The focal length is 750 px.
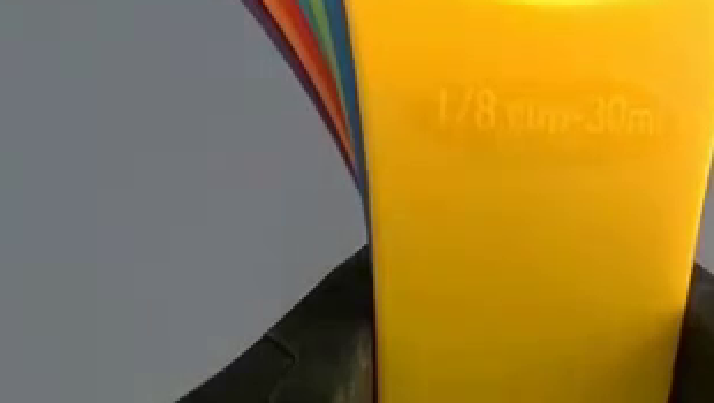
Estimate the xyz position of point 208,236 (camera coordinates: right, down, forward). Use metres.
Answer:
(-0.056, 0.013, 0.300)

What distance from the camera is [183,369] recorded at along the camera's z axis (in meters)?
0.300

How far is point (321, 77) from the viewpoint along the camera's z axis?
7.7 cm

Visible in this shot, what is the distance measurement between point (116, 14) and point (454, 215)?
10.09 inches

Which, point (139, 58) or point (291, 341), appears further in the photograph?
point (139, 58)

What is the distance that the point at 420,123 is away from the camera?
71 mm

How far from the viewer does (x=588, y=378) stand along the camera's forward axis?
3.19 inches

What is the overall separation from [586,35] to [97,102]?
10.28 inches

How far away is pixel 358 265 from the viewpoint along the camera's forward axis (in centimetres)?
9.6

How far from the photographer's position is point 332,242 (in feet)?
0.984

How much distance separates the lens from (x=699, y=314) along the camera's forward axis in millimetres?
78

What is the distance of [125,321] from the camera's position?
11.81 inches

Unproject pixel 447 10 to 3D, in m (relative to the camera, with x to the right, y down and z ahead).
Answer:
(0.008, -0.017, 0.067)

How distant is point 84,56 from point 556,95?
26.4cm

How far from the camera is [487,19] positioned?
0.067 metres

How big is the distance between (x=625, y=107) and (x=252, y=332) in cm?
24.7

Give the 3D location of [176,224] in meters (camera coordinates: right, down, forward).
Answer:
(-0.067, 0.008, 0.299)

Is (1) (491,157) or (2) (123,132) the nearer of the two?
(1) (491,157)

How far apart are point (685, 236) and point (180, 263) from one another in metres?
0.247

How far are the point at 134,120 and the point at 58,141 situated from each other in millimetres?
29
